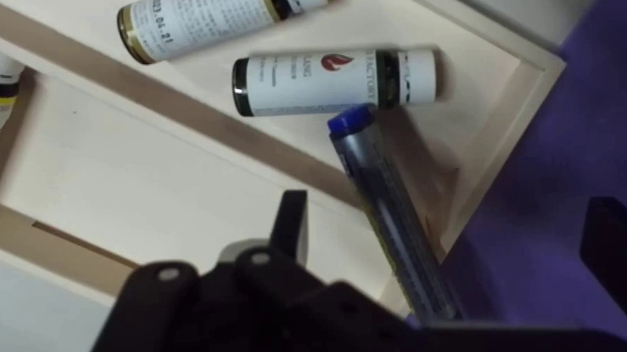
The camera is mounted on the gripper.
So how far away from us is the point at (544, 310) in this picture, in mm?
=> About 247 mm from the camera.
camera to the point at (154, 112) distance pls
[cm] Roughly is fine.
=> Estimated at 20 cm.
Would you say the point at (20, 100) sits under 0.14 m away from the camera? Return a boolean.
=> False
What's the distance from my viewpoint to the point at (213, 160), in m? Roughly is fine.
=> Its depth is about 0.23 m.
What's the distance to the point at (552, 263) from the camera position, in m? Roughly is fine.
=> Depth: 0.24 m.
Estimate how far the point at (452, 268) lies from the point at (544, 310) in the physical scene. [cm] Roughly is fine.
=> Approximately 5 cm.
